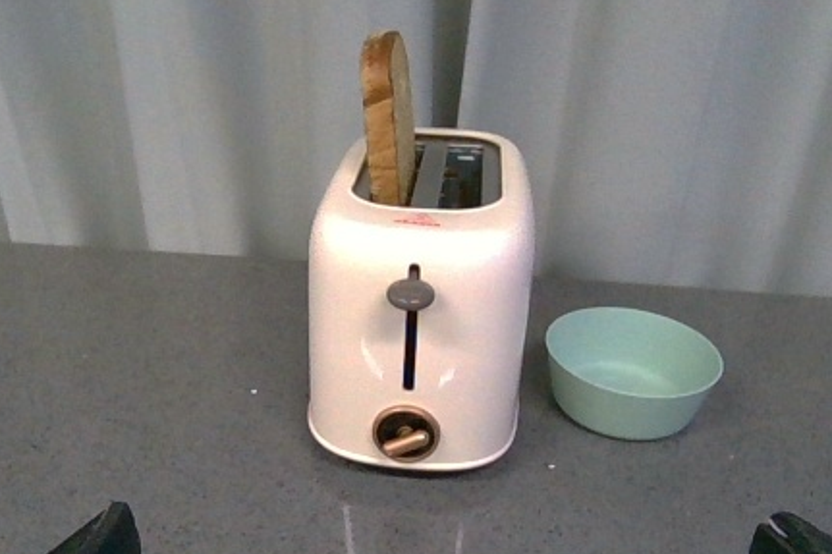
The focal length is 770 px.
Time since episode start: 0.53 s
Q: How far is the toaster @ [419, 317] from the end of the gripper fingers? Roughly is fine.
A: 12 inches away.
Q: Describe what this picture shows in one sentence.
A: A white toaster with a slice of bread sticking out of its left slot stands on a speckled grey surface beside a pale green bowl, with a light curtain behind.
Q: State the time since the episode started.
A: 0.53 s
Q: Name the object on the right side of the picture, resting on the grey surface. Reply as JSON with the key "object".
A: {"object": "pale green bowl"}
